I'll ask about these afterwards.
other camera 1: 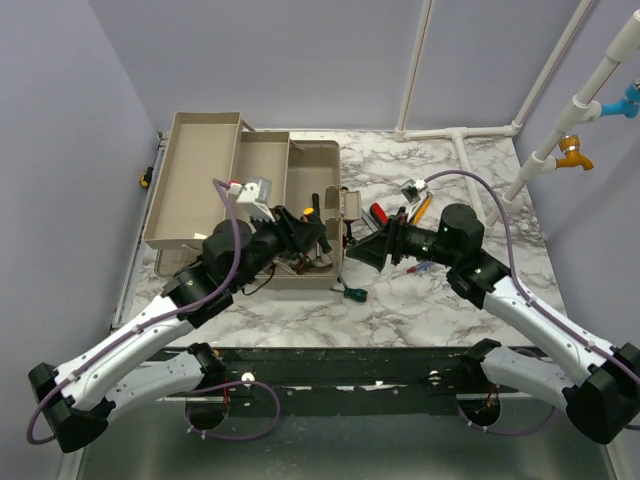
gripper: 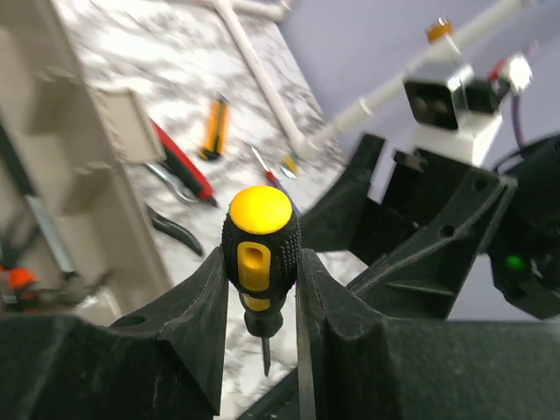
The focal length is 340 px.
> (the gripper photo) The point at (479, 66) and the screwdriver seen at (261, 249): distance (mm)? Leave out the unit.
689
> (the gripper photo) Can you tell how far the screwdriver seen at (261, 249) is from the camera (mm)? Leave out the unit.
113
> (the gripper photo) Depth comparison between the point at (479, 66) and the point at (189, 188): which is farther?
point at (479, 66)
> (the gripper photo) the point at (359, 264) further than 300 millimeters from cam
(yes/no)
yes
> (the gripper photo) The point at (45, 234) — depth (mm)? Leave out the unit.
330
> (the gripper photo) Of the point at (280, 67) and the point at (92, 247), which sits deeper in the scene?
point at (280, 67)
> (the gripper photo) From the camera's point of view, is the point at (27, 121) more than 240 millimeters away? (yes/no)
yes
